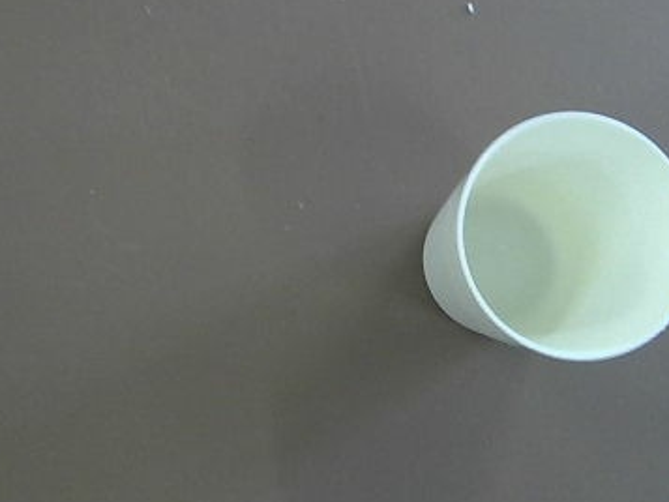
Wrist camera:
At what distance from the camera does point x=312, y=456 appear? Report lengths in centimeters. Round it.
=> Maybe 32 centimeters.
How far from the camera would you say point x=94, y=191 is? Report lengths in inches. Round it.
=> About 13 inches from the camera.
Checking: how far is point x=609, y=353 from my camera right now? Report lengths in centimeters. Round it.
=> 26 centimeters.
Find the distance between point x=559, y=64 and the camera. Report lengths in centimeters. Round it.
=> It's about 35 centimeters away.
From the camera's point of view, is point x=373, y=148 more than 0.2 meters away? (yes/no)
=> Yes.
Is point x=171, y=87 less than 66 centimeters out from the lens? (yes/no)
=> Yes.
